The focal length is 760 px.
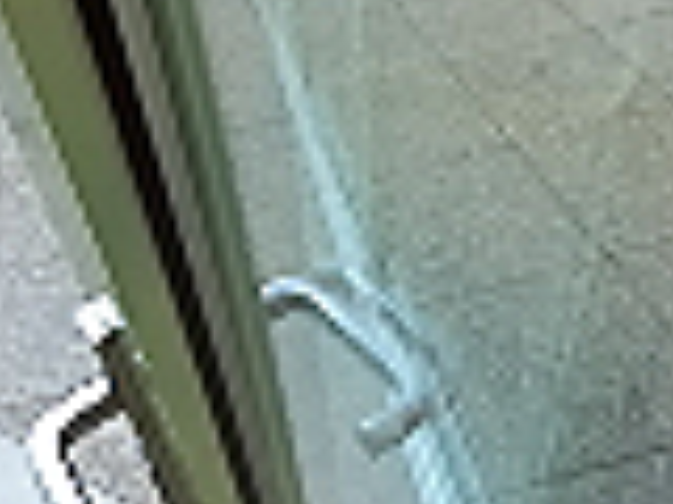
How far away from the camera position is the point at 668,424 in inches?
46.49

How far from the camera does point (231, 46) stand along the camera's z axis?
23.3cm

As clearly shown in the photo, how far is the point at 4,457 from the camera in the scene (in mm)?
1884

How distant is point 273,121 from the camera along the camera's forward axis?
0.27 m

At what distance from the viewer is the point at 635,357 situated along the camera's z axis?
1.16 meters

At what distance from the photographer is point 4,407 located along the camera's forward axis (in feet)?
6.55
